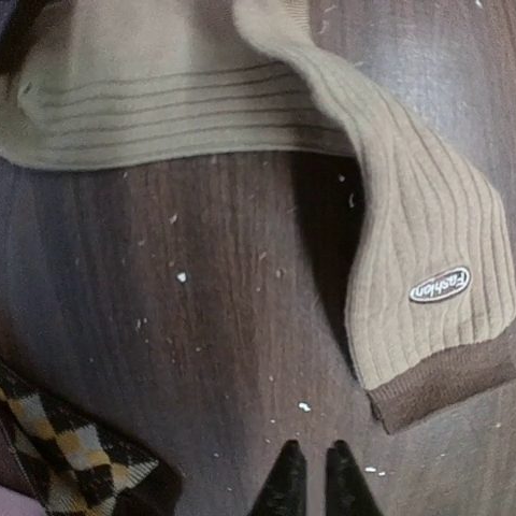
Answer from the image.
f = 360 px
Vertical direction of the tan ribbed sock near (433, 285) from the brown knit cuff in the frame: up
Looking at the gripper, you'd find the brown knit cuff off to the right in this shot.
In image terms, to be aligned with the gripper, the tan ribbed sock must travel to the left.
